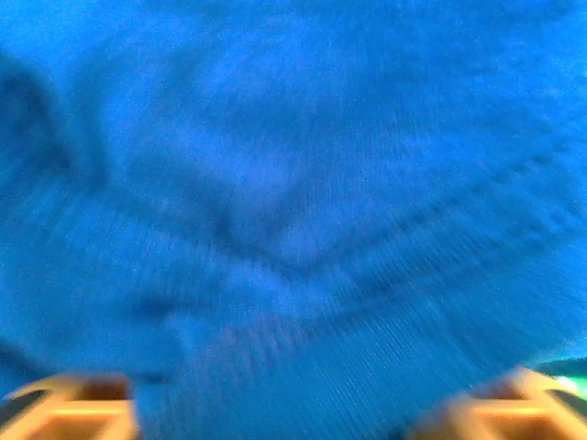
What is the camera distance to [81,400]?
65 millimetres

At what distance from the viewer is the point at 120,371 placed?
0.233ft

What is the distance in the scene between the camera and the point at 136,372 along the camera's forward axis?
2.73 inches

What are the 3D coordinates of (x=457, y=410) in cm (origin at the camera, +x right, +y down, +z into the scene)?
(2.7, 3.2, 6.0)

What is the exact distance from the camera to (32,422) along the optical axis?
57 mm

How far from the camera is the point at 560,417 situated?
0.189 feet

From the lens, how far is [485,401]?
0.060 meters

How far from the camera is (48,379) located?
0.068m

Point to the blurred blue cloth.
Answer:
(293, 183)

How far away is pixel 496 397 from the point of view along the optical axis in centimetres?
6.2
